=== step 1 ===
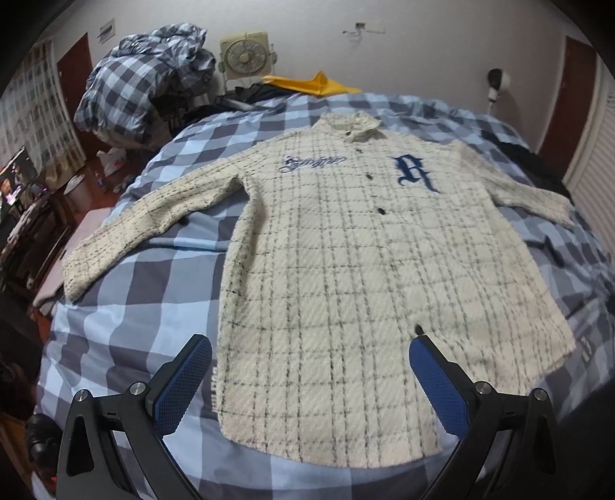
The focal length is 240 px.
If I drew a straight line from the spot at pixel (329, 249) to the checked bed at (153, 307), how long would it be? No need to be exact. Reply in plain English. Best guess: 271 mm.
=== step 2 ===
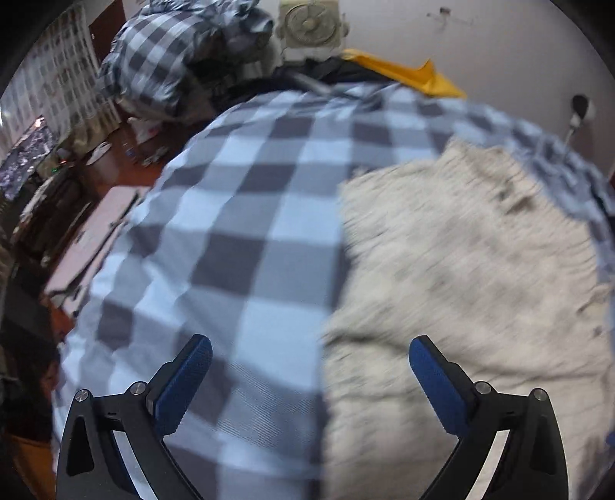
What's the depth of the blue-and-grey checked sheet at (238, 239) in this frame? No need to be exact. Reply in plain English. Around 261 mm.
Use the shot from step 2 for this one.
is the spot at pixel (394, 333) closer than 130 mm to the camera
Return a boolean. false
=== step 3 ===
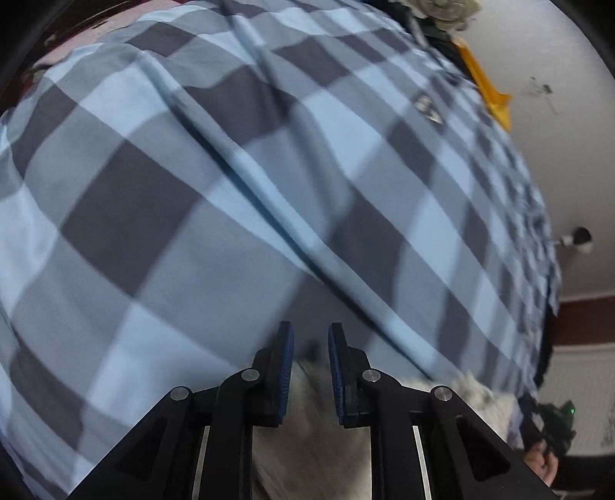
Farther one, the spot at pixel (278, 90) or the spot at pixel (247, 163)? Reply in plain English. The spot at pixel (278, 90), it's more distant.
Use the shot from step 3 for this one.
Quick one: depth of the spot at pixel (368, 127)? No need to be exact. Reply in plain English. Roughly 213 mm.
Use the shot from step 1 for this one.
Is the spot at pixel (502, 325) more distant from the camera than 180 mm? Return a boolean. true
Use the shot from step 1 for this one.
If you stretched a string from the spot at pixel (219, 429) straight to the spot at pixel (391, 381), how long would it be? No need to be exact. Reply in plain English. It's about 197 mm.
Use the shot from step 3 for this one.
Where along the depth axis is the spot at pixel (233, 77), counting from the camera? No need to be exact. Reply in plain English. Estimated at 148 mm.
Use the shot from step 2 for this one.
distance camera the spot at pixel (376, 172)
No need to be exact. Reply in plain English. 312 mm.
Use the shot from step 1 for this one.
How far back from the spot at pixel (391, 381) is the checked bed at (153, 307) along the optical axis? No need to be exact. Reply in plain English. Close to 56 mm.
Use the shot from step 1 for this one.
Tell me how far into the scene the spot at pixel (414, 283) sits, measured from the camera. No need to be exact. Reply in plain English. Roughly 290 mm.
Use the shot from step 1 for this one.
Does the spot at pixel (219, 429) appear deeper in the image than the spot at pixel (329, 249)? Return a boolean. false
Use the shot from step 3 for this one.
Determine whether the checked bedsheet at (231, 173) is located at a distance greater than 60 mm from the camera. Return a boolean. true
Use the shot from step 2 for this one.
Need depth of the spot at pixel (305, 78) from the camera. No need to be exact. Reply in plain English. Depth: 501 mm.
